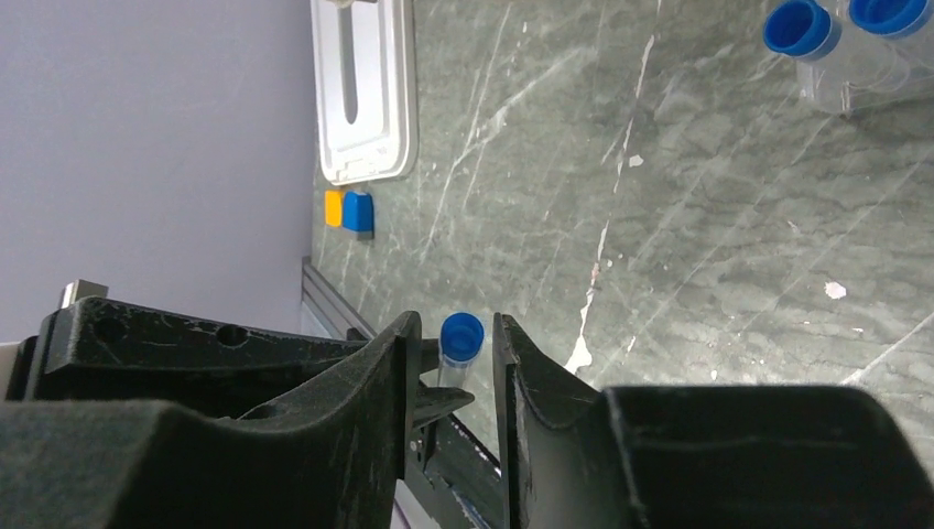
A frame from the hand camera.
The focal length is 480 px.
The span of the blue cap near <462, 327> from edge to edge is 0.5 inches.
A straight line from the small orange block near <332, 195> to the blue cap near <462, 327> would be 18.6 inches long.
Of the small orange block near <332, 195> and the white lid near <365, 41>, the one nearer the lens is the white lid.
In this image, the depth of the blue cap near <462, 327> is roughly 5.6 inches.
